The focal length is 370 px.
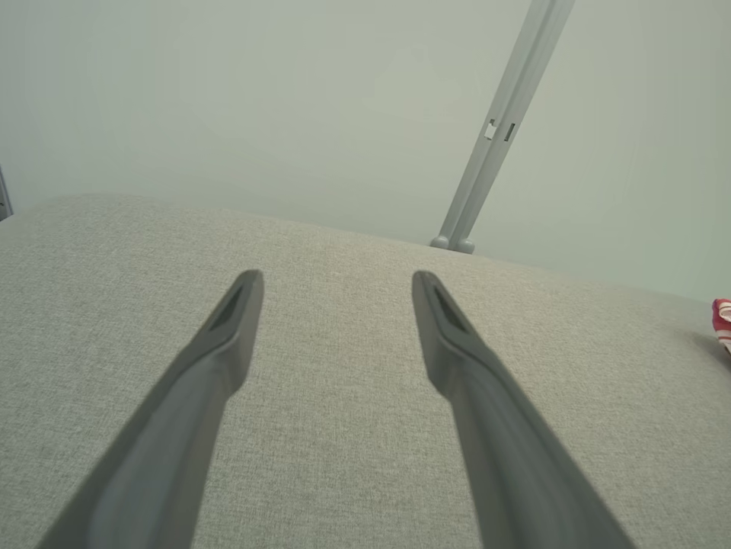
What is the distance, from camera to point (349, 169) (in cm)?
71.4

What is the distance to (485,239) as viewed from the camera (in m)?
0.839

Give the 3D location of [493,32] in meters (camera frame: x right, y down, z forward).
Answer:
(0.210, -0.398, 0.617)

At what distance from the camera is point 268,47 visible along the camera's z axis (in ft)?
1.894

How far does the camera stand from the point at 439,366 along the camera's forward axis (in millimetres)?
90

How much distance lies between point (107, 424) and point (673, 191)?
1.044 m

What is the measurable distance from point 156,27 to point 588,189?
2.792 feet

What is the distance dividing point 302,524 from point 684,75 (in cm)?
92.7

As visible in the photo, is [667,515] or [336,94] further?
[336,94]

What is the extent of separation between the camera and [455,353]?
0.086 meters

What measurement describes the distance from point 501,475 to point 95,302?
313 mm

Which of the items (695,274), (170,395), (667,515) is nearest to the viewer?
(170,395)

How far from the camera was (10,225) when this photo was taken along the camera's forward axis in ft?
1.045

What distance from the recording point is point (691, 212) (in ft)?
2.823

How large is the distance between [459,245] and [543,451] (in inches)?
31.07

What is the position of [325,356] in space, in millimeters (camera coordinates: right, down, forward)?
(-31, 63, 288)

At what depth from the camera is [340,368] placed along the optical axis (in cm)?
28.2

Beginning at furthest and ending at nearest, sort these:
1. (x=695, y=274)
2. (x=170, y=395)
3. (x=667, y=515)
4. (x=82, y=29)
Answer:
1. (x=695, y=274)
2. (x=82, y=29)
3. (x=667, y=515)
4. (x=170, y=395)

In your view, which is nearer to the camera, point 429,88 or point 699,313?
point 699,313

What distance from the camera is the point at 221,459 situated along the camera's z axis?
0.685 ft

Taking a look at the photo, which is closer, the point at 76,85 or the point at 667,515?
the point at 667,515

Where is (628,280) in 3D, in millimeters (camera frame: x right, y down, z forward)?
(634, 15, 959)

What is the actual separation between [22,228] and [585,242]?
0.989 m
